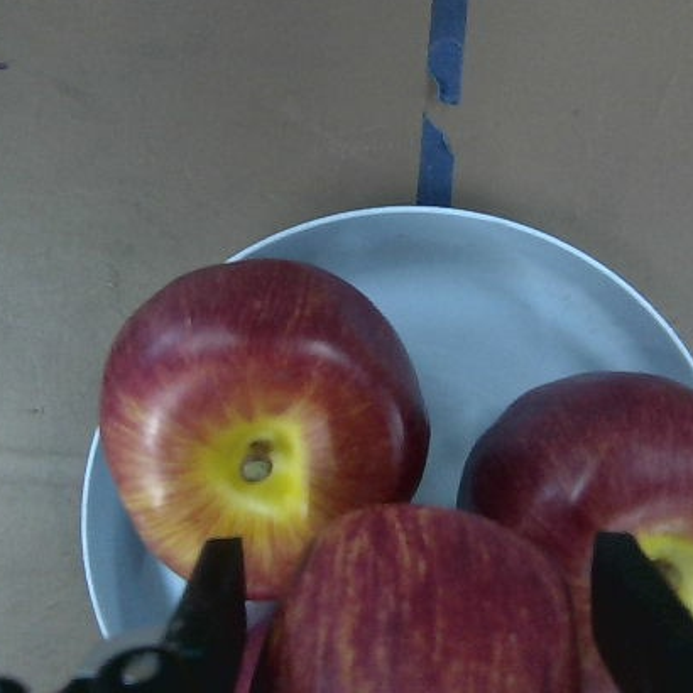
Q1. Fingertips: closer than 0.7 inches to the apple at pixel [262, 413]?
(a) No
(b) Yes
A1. a

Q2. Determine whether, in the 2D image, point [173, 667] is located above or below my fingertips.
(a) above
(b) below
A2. b

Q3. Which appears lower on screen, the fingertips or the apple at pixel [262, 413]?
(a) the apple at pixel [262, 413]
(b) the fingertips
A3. b

